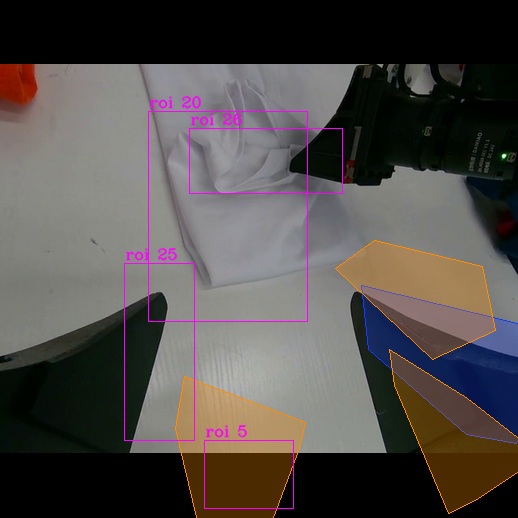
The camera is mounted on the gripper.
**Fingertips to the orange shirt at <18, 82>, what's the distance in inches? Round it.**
10 inches away.

